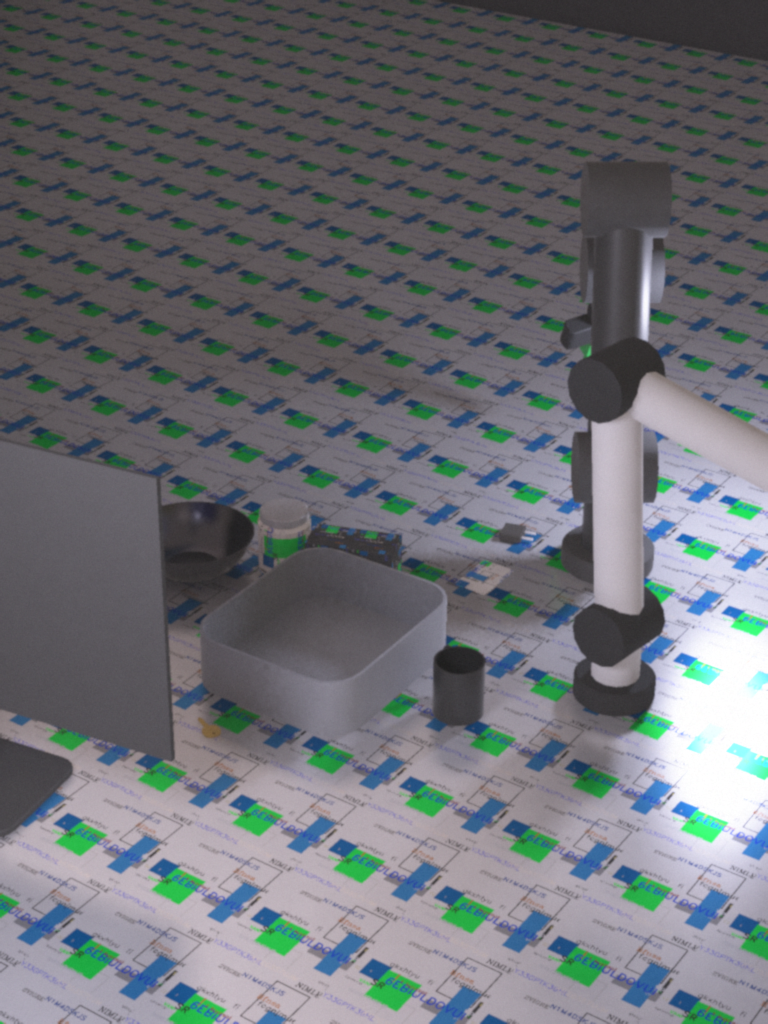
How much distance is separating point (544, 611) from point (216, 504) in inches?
21.09

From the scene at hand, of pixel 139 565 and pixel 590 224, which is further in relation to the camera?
pixel 590 224

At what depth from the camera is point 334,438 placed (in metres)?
3.33

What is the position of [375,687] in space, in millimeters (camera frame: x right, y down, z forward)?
(-11, 233, 2593)

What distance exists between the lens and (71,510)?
219.1 centimetres

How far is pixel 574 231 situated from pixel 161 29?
73.86 inches

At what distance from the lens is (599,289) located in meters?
2.79

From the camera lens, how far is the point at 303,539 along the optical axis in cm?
288.6

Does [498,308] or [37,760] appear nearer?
[37,760]

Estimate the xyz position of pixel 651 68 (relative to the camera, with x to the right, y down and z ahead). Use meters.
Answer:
(0.720, -1.193, 5.256)

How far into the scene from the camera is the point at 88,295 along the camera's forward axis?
12.658 feet

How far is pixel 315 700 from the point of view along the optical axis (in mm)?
2549

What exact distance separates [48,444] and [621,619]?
3.859 ft

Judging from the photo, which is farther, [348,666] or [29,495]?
[348,666]

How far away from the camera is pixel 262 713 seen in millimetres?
2614

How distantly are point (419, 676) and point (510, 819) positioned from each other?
0.33 m

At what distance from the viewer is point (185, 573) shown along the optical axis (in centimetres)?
285.2
